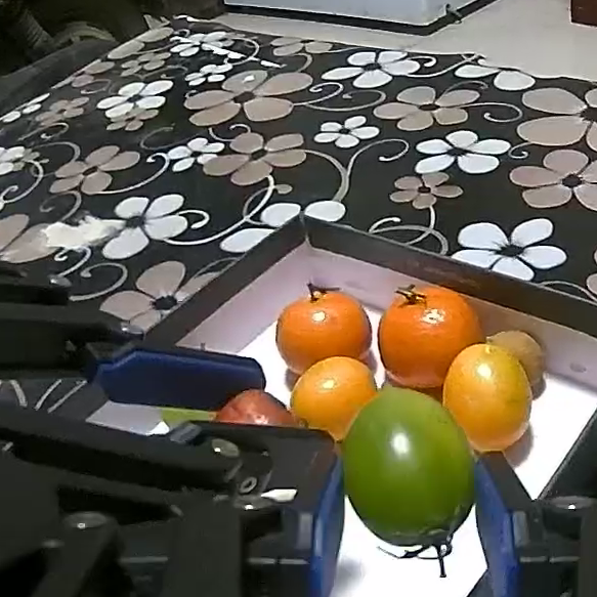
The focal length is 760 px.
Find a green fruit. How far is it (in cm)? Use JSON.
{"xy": [406, 457], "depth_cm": 14.1}
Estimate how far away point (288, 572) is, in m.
0.094
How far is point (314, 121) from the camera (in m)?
0.532
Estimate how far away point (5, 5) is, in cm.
111.9
